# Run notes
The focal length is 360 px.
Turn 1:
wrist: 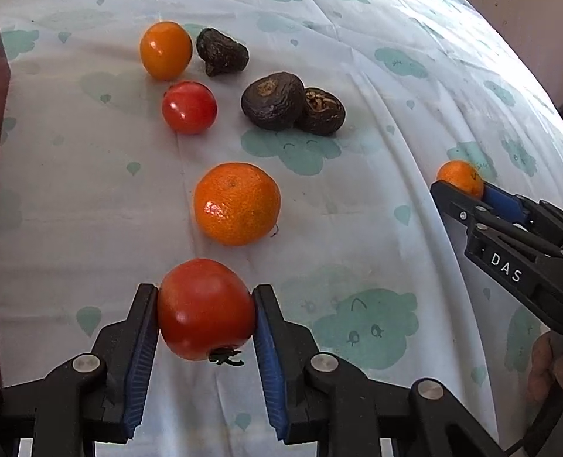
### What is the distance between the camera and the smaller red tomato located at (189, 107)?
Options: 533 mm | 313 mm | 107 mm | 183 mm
183 mm

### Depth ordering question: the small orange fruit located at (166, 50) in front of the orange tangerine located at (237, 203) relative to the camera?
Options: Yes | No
No

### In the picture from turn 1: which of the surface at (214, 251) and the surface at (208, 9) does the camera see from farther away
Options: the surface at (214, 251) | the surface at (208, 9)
the surface at (208, 9)

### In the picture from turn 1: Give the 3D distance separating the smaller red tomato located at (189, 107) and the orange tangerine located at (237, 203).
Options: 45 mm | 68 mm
68 mm

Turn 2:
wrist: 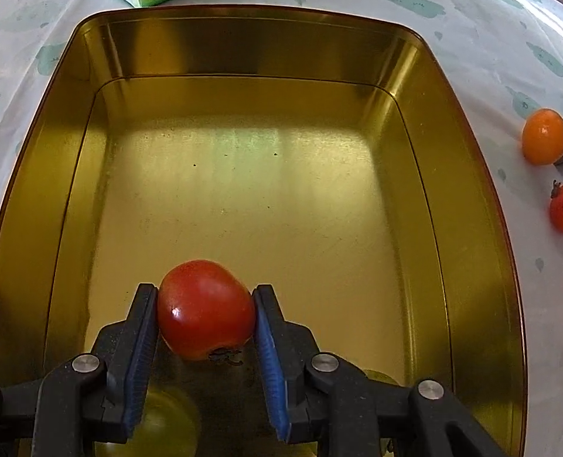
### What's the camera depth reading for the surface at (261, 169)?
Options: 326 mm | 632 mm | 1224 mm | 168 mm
168 mm

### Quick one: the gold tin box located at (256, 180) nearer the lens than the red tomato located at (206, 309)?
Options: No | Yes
No

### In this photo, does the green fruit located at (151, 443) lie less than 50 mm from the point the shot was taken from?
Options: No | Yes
No

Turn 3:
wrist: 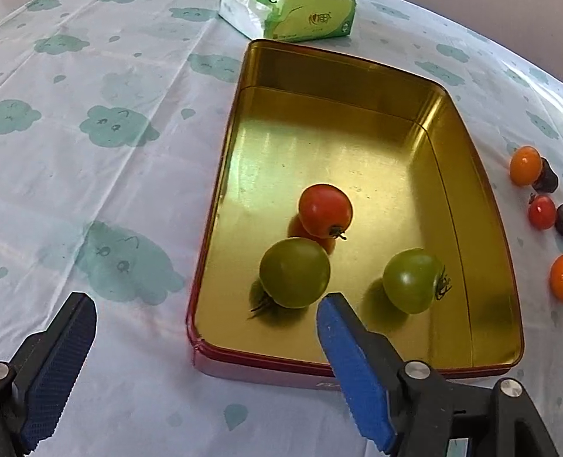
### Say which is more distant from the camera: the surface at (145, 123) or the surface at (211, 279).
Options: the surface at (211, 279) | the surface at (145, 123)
the surface at (145, 123)

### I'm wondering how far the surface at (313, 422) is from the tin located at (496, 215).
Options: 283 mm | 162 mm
162 mm

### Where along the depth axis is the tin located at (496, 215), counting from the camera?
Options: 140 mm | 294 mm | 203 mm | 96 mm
203 mm

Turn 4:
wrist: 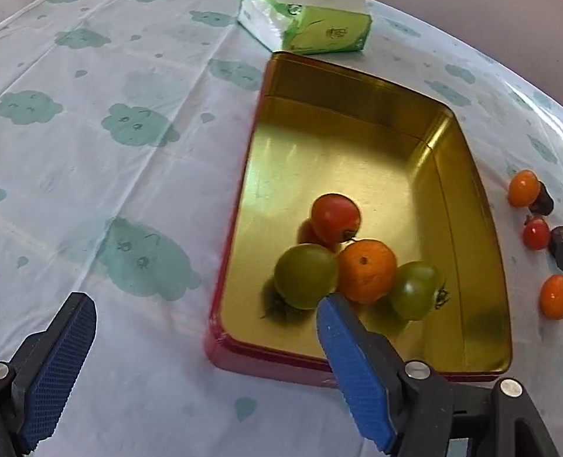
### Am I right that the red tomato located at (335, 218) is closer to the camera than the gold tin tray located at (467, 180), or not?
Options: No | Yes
Yes

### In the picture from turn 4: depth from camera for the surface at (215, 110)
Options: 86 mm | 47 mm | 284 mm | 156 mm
284 mm

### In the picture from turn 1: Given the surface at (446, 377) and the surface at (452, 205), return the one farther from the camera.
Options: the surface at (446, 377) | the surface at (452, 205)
the surface at (452, 205)

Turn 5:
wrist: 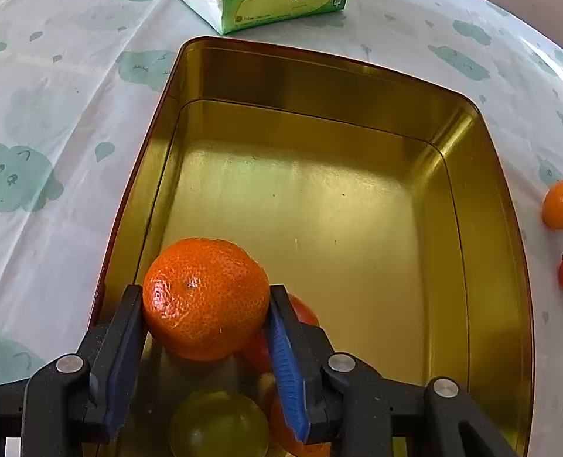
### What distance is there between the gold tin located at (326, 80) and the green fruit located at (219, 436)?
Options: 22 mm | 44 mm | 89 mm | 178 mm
178 mm

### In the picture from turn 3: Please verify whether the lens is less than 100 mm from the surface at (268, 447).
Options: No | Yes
No

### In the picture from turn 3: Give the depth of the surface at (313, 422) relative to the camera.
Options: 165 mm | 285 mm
165 mm

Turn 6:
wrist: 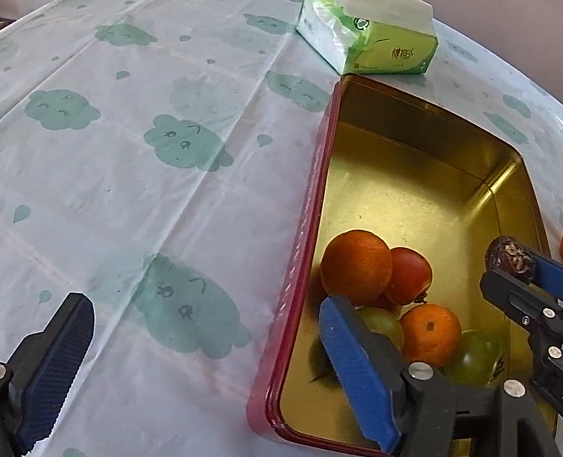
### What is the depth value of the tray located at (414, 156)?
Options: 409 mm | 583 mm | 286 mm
286 mm

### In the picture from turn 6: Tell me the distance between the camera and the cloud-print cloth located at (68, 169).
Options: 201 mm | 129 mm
201 mm

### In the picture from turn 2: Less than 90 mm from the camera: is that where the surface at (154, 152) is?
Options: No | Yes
No

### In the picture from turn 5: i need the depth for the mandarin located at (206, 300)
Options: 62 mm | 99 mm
99 mm

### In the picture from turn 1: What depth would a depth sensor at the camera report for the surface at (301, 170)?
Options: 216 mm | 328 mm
216 mm

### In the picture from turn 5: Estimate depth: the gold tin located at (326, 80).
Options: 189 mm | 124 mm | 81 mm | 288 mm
189 mm

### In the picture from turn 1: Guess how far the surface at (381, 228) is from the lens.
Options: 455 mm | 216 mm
216 mm

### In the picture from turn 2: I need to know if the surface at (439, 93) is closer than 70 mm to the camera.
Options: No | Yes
No

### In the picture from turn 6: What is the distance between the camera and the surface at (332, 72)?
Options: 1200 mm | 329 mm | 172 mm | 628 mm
329 mm

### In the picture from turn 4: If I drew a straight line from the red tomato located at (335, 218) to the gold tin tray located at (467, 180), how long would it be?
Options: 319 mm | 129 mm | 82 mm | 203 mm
129 mm

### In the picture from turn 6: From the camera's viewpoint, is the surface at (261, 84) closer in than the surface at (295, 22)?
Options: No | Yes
Yes

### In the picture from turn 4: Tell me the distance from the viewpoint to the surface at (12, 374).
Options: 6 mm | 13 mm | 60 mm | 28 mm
60 mm

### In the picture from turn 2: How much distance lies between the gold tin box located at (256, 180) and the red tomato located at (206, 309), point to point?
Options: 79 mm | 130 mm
79 mm

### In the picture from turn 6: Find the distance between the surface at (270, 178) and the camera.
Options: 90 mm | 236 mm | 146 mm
236 mm

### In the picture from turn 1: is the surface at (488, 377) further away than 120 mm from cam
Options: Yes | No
Yes

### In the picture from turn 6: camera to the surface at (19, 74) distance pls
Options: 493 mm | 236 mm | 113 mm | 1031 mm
236 mm

